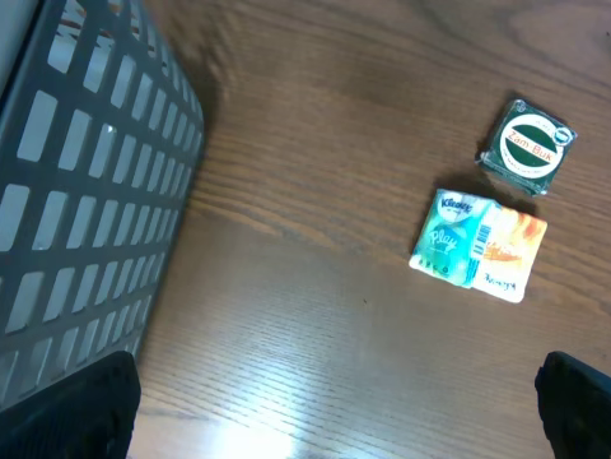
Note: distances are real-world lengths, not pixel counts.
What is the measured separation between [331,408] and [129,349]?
181 millimetres

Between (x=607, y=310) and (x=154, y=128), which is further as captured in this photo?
(x=607, y=310)

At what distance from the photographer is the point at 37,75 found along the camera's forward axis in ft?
0.509

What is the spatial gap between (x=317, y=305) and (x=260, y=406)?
106 millimetres

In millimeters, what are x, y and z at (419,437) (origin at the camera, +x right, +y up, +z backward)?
(104, -189, -367)

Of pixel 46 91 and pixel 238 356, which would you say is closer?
pixel 46 91

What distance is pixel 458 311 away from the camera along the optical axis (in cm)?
36.8

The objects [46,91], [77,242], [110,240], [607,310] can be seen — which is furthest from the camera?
[607,310]

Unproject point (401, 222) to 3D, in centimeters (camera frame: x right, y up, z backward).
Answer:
(8.9, 0.6, -37.6)

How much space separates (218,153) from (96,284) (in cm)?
18.1

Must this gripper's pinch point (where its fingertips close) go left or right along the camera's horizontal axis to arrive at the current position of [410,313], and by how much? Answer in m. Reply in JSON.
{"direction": "right", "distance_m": 0.090}

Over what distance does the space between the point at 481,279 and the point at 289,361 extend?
0.609ft

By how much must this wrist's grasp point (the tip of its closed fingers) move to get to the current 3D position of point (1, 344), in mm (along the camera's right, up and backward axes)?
(-132, -14, -84)

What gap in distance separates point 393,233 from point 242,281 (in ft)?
0.480

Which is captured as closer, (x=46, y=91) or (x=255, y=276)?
(x=46, y=91)

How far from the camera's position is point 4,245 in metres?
0.164

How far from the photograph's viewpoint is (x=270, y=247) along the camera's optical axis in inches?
15.21

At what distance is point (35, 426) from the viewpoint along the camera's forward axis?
7.2cm

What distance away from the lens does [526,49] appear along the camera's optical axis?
1.223 feet

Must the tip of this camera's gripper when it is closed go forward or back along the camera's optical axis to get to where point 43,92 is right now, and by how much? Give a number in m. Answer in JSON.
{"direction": "forward", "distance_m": 0.066}

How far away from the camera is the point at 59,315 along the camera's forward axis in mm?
220

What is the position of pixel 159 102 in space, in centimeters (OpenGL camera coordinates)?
(-9.1, 8.0, -26.7)

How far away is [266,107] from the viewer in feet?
1.287

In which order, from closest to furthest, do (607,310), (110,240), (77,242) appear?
(77,242) → (110,240) → (607,310)

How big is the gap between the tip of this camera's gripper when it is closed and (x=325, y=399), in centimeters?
30.6

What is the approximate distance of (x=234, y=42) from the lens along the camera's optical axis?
1.305ft

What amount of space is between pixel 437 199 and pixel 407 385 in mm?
170
